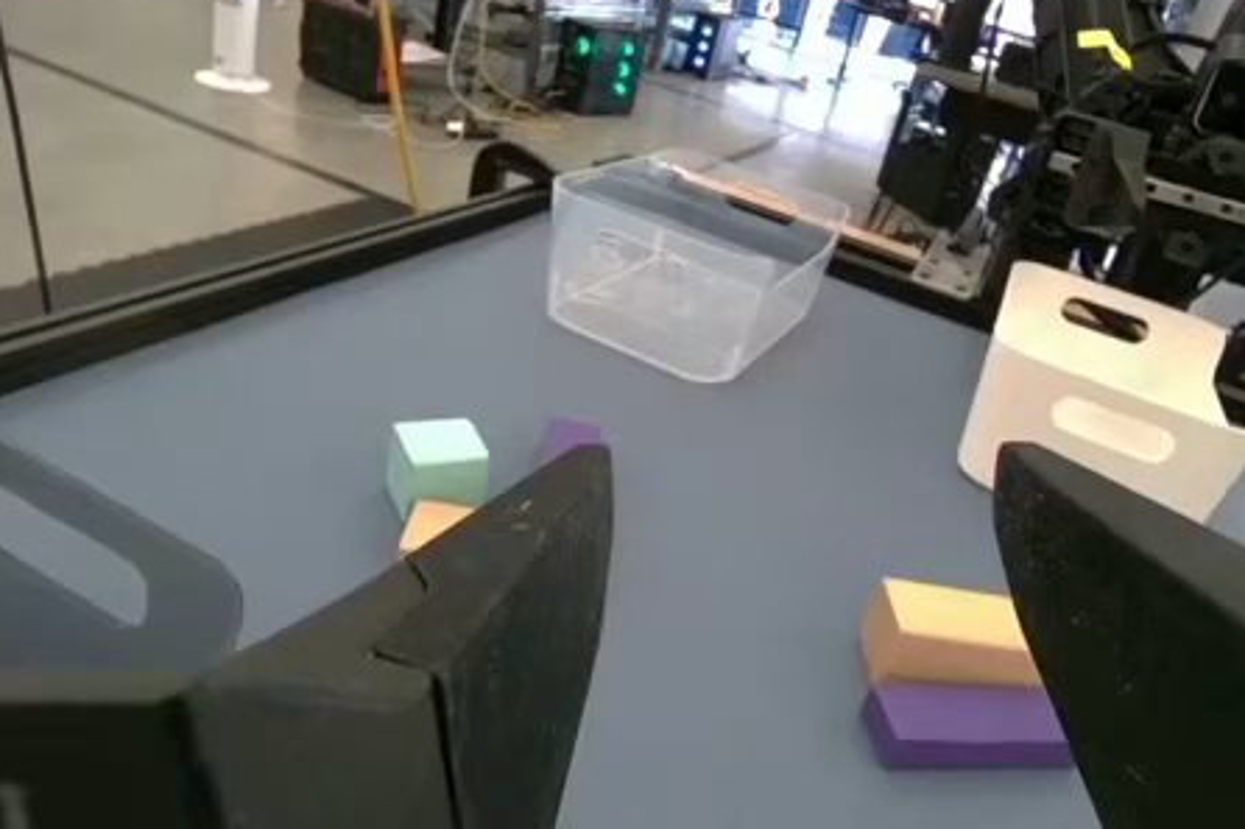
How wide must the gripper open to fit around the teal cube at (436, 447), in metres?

0.037 metres

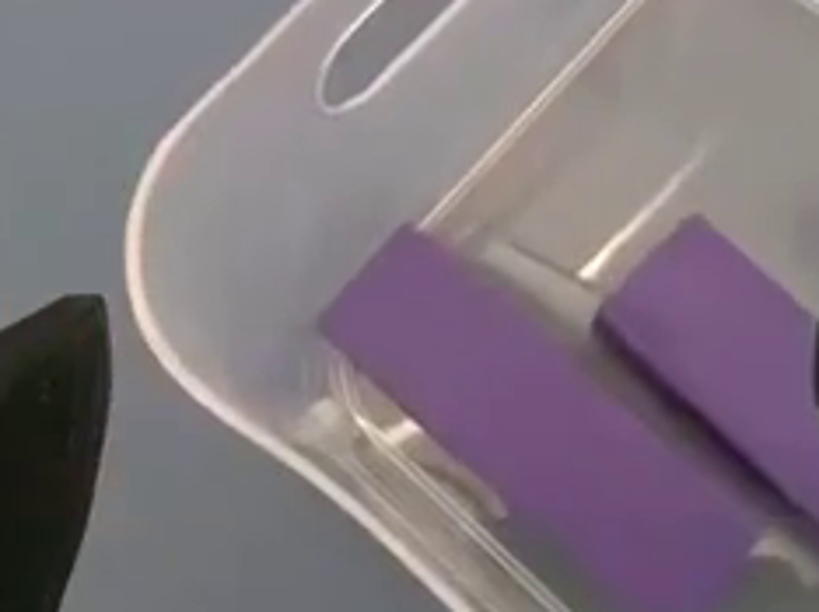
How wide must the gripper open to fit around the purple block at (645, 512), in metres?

0.023 metres

